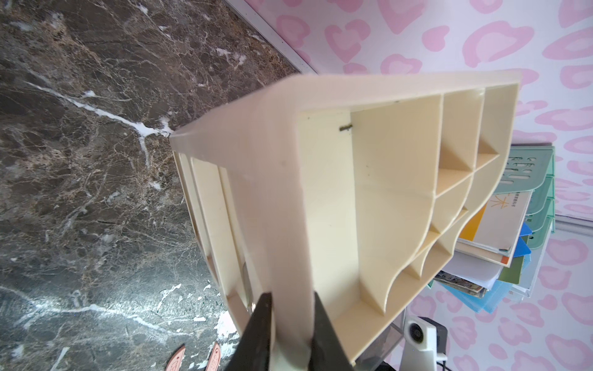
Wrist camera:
nearer the camera? pixel (393, 245) or pixel (483, 217)
[A] pixel (483, 217) [B] pixel (393, 245)
Answer:
[B] pixel (393, 245)
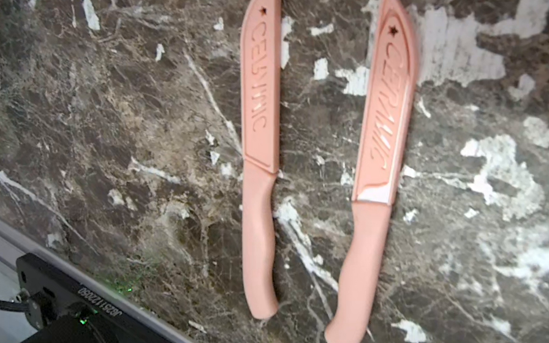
nearer the camera? pixel (471, 141) or pixel (25, 38)
[A] pixel (25, 38) [B] pixel (471, 141)
Answer:
[B] pixel (471, 141)
